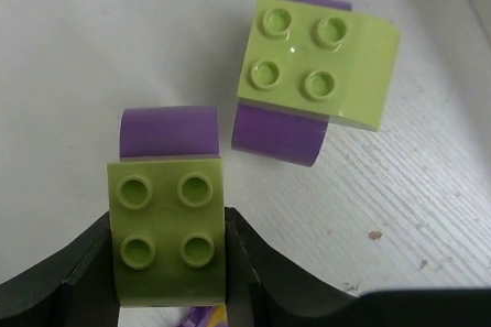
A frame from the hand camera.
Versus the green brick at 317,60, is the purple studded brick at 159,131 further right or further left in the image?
Left

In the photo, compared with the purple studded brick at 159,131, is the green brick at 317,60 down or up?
Up

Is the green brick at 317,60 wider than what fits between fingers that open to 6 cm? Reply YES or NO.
NO

